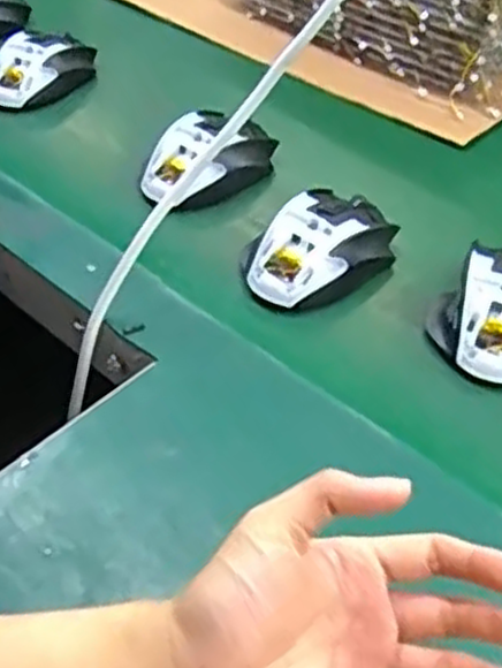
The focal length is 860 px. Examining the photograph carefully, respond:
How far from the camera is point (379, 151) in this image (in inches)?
27.32

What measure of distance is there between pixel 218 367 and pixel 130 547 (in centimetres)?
12.1

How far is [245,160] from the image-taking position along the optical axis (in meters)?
0.627

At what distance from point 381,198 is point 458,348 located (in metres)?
0.190

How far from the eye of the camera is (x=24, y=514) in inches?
16.80

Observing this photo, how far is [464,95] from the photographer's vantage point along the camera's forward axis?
0.721 meters

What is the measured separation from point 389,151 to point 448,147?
0.154 ft

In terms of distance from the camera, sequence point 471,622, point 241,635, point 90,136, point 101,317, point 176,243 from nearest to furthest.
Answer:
1. point 241,635
2. point 471,622
3. point 101,317
4. point 176,243
5. point 90,136

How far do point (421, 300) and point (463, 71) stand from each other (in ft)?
0.809

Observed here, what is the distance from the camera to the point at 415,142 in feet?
2.296

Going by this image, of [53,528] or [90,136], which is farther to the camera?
[90,136]

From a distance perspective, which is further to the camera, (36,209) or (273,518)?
(36,209)

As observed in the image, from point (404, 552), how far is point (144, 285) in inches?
9.39

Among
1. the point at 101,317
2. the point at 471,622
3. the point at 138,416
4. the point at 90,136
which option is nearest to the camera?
the point at 471,622

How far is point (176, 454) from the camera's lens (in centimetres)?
45.6

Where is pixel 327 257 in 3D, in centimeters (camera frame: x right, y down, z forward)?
(4.8, -4.9, 54.6)

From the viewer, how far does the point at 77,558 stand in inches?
16.01

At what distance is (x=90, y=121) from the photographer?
2.399 ft

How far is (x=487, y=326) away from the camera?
51.7cm

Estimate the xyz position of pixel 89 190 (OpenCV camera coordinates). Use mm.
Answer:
(-137, -121, 711)

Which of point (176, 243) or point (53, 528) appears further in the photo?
point (176, 243)

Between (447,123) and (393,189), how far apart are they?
89 millimetres

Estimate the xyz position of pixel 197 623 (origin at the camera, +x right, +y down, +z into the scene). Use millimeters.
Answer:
(-20, 103, 318)
